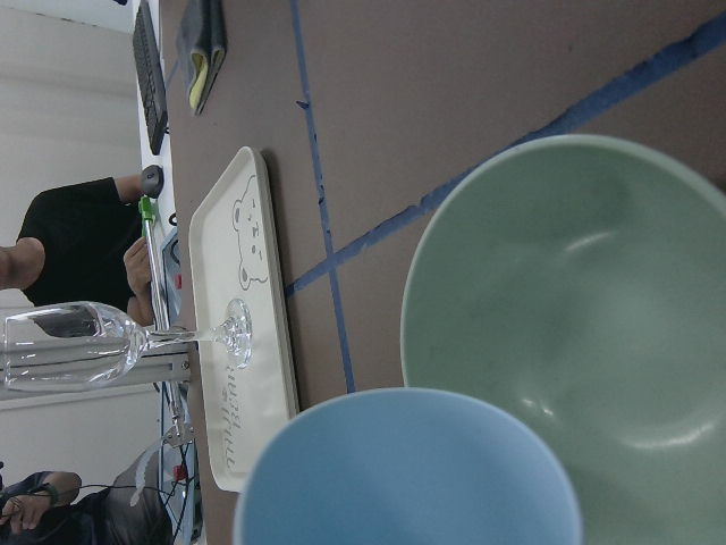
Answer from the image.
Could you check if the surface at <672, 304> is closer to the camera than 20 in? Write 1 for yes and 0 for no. 1
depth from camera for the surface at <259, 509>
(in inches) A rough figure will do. I'd estimate 6 in.
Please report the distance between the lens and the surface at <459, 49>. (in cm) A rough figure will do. It's roughly 27 cm from the lens.
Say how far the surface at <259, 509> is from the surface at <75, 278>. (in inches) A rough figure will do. approx 64 in
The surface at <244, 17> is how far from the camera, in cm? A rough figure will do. 52 cm or so.
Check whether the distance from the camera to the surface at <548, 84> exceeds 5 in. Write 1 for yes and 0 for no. 1
